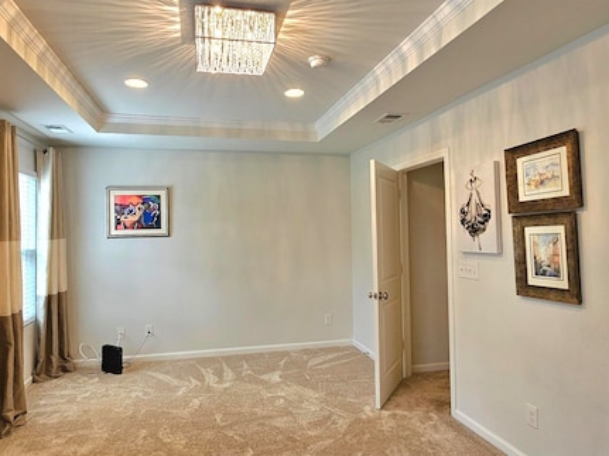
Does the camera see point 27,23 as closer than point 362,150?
Yes

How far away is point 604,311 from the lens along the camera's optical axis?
2.06m

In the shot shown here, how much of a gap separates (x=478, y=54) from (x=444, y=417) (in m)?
2.50

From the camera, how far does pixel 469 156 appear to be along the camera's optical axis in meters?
2.86

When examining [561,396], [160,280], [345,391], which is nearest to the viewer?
[561,396]

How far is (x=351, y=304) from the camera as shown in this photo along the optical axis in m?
4.79

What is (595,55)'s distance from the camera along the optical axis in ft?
6.76

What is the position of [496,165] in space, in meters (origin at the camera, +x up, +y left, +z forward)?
(0.39, -1.19, 2.62)

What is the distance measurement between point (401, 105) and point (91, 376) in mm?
3714

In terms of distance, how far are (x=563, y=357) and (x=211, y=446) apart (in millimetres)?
2114

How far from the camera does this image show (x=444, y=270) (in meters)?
4.17

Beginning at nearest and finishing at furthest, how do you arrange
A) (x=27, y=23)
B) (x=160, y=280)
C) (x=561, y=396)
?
(x=27, y=23) < (x=561, y=396) < (x=160, y=280)

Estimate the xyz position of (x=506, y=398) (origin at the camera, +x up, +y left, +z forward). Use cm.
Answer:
(-107, -124, 261)

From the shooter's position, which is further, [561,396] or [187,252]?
[187,252]

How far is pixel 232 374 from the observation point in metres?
3.67

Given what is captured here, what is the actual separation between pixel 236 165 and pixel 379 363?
101 inches

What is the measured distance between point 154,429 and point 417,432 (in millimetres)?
1846

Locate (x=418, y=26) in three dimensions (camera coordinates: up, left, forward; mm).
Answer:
(1086, -595, 2160)

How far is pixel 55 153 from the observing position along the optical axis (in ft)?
11.5

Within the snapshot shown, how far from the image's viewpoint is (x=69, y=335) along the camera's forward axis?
3687mm

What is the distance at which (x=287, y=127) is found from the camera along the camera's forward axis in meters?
3.92

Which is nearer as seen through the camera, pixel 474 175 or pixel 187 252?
pixel 474 175

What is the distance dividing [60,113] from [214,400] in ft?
8.59
